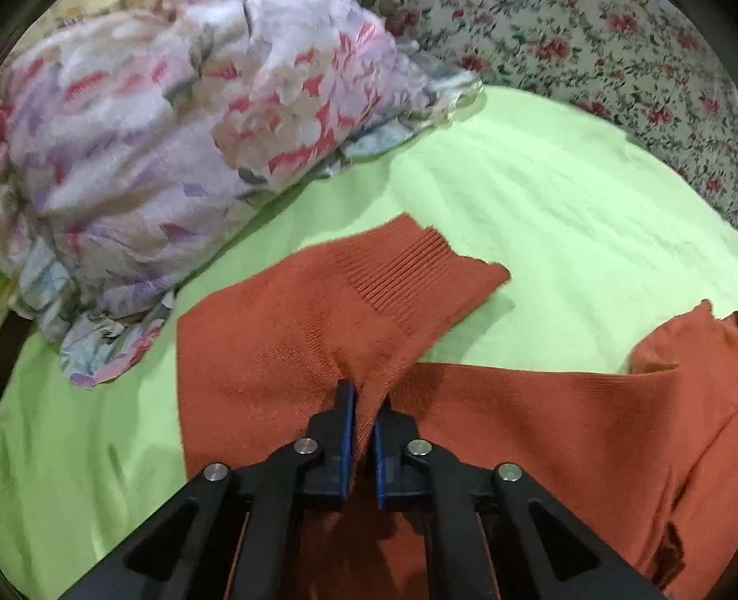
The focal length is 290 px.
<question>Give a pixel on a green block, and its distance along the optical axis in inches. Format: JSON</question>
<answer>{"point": null, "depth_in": null}</answer>
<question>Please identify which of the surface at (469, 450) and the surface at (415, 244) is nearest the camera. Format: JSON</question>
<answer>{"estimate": "surface at (469, 450)"}</answer>
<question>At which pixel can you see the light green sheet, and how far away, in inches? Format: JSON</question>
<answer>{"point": [534, 185], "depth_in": 8}</answer>
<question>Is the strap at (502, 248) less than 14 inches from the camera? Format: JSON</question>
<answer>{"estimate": null}</answer>
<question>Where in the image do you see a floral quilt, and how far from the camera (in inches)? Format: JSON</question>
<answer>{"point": [154, 136], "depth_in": 4}</answer>
